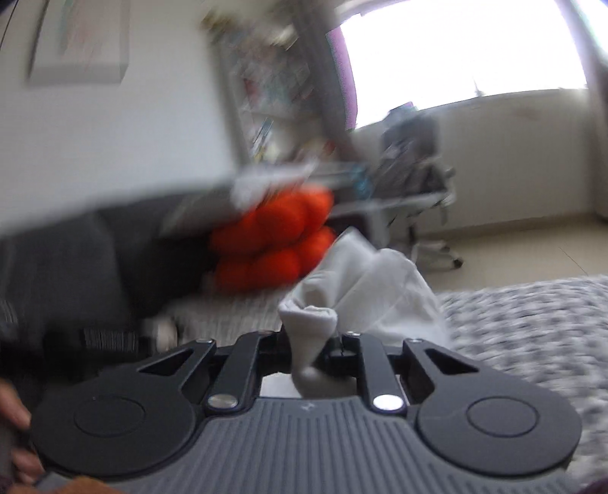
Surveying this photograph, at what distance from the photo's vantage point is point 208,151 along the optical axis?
53.95 inches

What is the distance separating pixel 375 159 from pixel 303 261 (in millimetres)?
1758

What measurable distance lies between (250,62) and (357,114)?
957 mm

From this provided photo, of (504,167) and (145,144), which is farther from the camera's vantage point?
(504,167)

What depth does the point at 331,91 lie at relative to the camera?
2023mm

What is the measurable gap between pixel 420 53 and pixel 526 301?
7.702 ft

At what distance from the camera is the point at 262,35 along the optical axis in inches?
67.85

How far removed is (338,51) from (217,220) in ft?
6.540

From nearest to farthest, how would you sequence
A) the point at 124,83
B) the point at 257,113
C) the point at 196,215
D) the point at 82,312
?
the point at 82,312 < the point at 196,215 < the point at 124,83 < the point at 257,113

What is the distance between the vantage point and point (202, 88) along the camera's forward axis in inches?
52.90

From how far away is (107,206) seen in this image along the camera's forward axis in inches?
30.92

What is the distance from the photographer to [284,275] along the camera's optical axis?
2.269 feet

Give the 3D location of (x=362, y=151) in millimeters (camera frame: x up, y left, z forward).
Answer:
(840, -478, 2214)

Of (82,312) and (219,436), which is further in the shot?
(82,312)

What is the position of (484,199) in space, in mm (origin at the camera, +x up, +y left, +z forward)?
(409, -1395, 1854)

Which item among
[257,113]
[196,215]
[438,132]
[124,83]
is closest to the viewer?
[196,215]

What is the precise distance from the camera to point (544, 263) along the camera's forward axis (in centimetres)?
112.7

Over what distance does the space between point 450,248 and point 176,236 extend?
1752 millimetres

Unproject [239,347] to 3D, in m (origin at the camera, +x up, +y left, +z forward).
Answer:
(-0.030, 0.021, 0.084)

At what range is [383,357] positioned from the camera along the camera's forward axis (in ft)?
0.253

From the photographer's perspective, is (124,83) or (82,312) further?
(124,83)

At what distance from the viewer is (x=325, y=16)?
1777mm

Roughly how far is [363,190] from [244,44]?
1.356 metres
